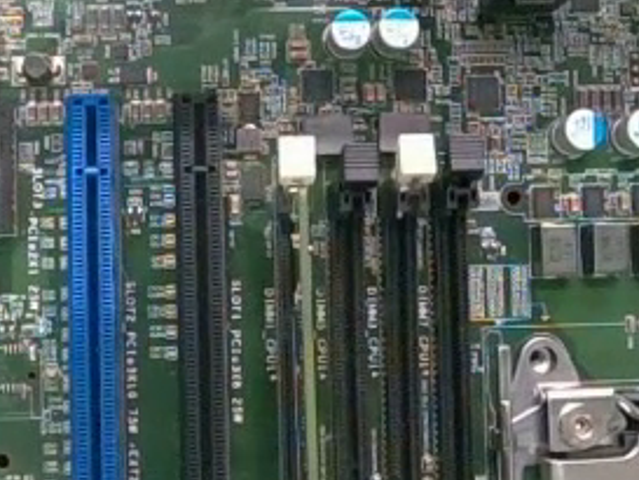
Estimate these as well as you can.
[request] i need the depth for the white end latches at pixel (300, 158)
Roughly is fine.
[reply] 167 mm.
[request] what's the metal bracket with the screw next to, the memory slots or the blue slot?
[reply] the memory slots
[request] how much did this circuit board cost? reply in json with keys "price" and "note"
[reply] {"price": null, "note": "can't tell the price from the photo"}
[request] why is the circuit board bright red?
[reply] it isn't red, it's green
